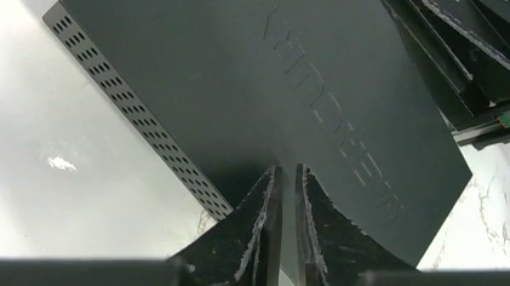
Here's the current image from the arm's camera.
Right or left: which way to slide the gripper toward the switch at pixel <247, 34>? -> Left.
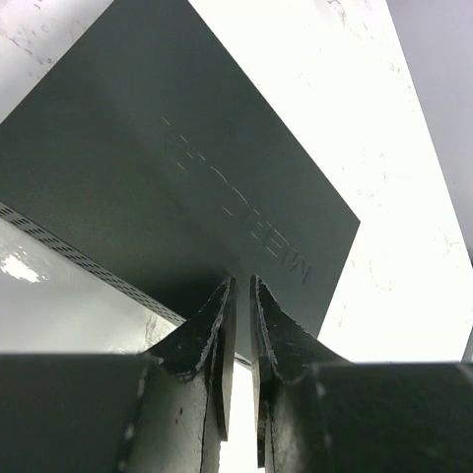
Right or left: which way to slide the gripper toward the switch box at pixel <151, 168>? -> Left.
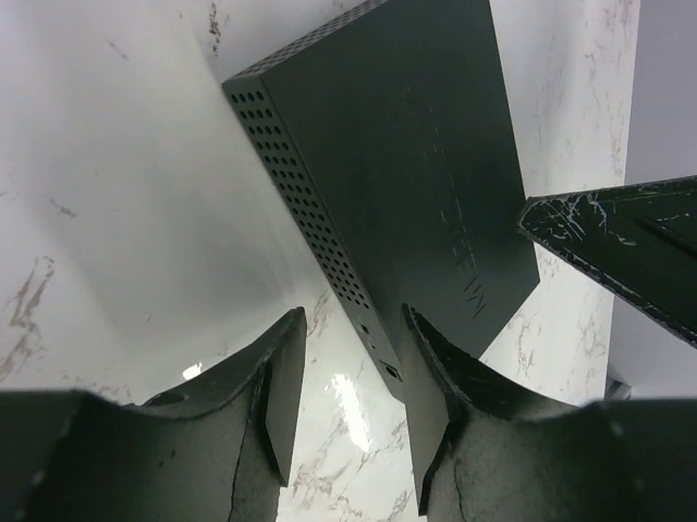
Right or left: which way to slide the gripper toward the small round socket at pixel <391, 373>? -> Right.
